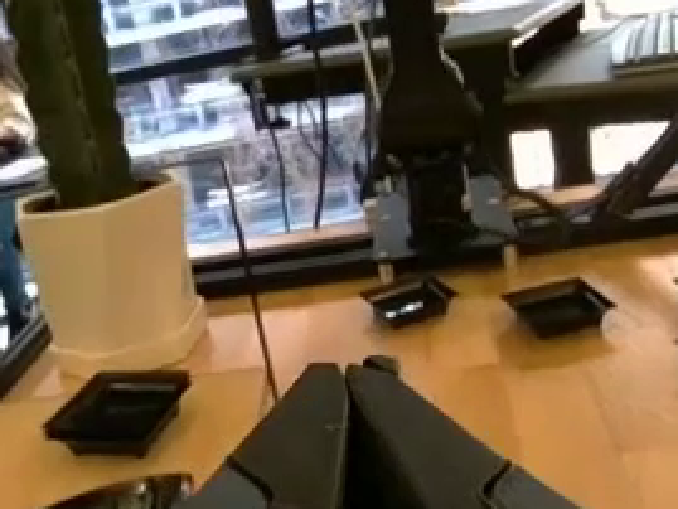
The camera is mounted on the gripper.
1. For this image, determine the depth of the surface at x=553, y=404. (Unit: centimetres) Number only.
50.5
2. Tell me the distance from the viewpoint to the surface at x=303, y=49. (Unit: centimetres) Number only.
129.4
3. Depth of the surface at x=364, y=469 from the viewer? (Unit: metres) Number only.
0.086
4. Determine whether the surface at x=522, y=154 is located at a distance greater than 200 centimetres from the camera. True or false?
False
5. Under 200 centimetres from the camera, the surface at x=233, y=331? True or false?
True
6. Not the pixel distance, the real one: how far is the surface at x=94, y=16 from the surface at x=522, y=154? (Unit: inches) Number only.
29.8
